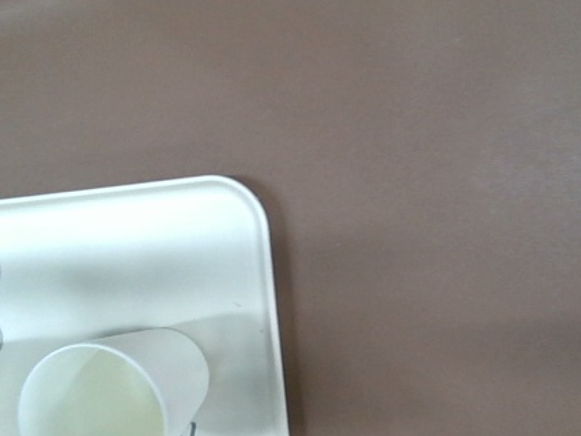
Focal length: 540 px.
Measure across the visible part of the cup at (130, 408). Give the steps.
Actual size ≈ 8.7 cm
Edge pixels: (18, 410), (197, 407)
Size in the image = √((197 − 18)² + (410 − 407)²) = 179 px
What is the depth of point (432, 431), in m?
0.310
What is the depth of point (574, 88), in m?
0.284
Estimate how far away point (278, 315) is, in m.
0.315
